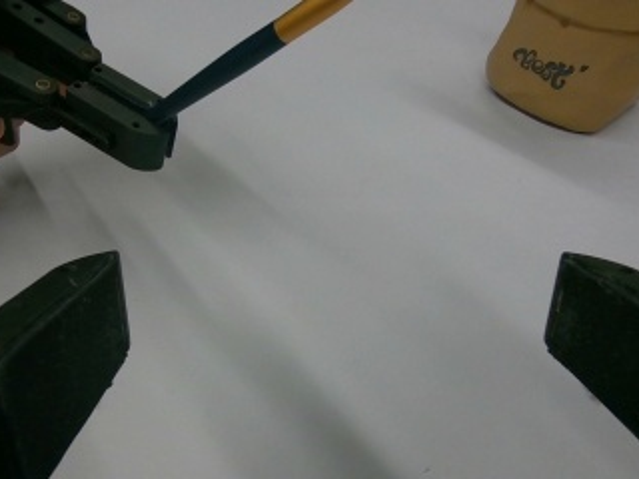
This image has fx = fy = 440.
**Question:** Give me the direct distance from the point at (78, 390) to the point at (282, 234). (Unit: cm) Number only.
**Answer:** 15.5

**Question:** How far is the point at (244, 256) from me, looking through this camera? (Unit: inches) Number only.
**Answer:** 8.4

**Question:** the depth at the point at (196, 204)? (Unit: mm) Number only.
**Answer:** 237

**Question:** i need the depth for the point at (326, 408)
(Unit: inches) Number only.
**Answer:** 6.6

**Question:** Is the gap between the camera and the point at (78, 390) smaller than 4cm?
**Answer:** No.

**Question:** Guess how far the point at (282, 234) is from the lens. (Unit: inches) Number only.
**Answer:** 8.6

